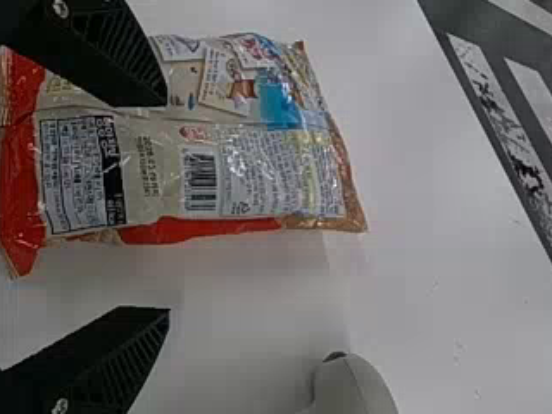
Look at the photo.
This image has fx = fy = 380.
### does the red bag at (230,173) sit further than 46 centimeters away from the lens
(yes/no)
No.

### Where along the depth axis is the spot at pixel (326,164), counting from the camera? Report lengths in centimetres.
25.0

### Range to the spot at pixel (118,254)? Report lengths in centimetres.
21.6

